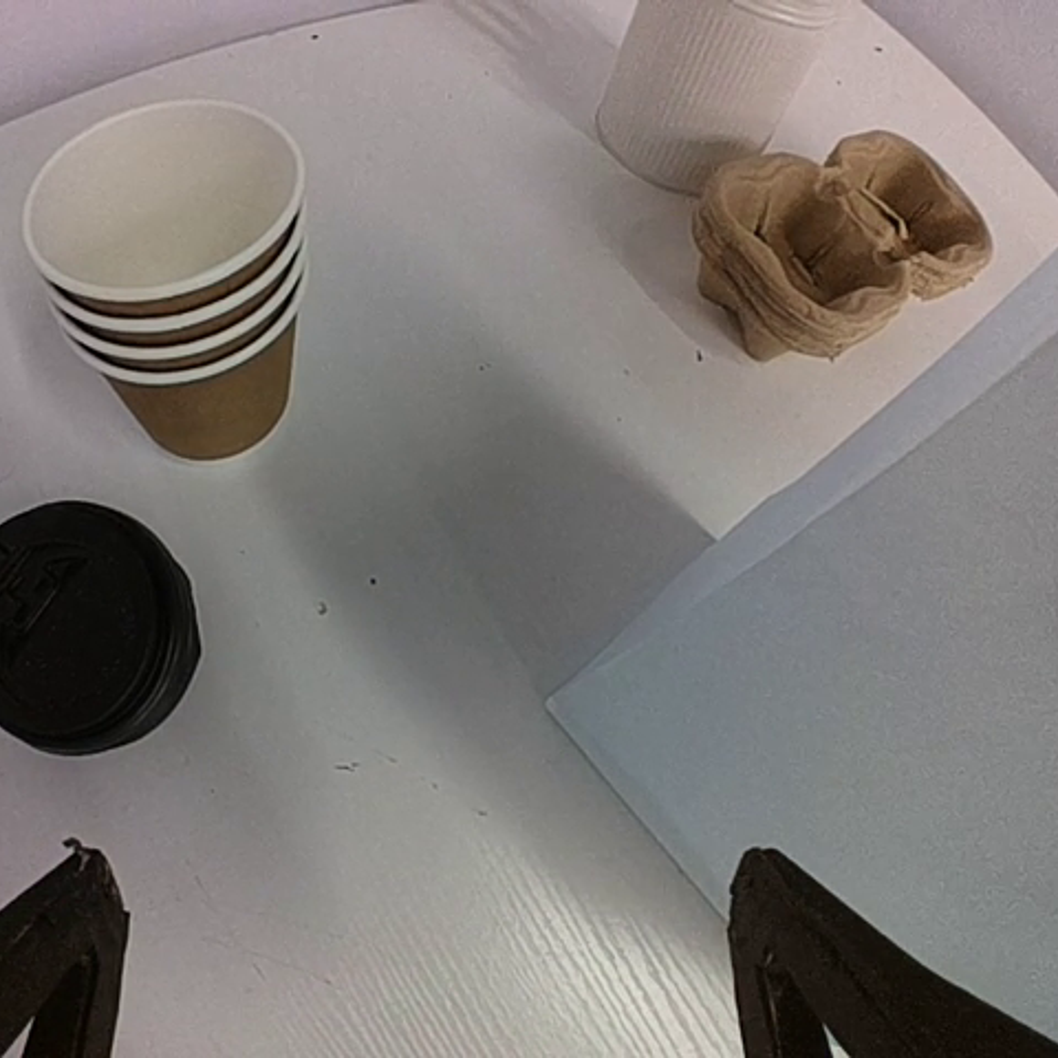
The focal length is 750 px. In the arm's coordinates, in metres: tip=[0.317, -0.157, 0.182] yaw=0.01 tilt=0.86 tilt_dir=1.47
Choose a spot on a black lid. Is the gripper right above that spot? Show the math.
Black lid: pixel (73, 629)
Where the gripper would land: (371, 851)
Gap right in the picture ≈ -0.105 m
Gap up in the picture ≈ 0.069 m
Picture right, in the arm's axes = (cos(yaw), sin(yaw)) = (cos(0.01), sin(0.01)) = (1.000, 0.010)
Picture up, in the arm's axes = (-sin(yaw), cos(yaw)) = (-0.010, 1.000)
Move = gap right * picture right + gap up * picture up = -0.105 * (1.000, 0.010) + 0.069 * (-0.010, 1.000) = (-0.106, 0.068) m
New position = tip + move = (0.317, -0.157) + (-0.106, 0.068) = (0.211, -0.089) m
Distance to move = sqrt((-0.106)^2 + 0.068^2) = 0.126 m
Lined up (within 0.02 m)? 0.126 >= 0.02, so no
